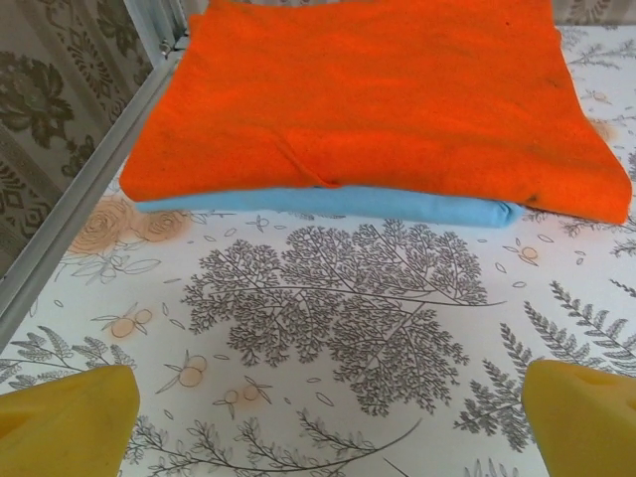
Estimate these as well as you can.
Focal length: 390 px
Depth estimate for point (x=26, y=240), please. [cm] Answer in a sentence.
Relative to the camera, point (x=26, y=240) sits at a depth of 30 cm.

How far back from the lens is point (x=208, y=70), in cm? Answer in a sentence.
From the lens, point (x=208, y=70) is about 26 cm away.

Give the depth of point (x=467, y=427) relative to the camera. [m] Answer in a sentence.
The camera is separated from point (x=467, y=427) by 0.16 m.

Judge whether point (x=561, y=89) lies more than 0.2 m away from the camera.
yes

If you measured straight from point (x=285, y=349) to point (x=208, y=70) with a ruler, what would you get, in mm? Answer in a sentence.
The real-world distance between point (x=285, y=349) and point (x=208, y=70) is approximately 193 mm.

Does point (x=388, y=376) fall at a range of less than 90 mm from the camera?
no

